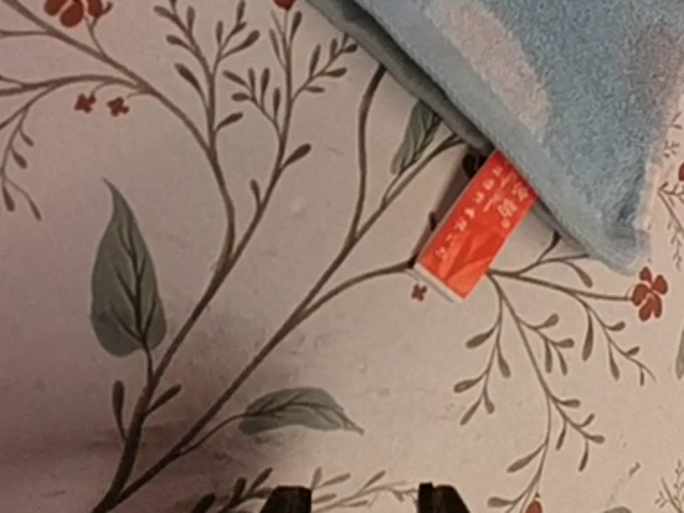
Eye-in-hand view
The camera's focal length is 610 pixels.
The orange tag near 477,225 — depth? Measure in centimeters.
Its depth is about 14.1 centimeters.
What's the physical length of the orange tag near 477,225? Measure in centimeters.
Roughly 3.4 centimeters.
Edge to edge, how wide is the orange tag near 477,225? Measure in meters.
0.016 meters
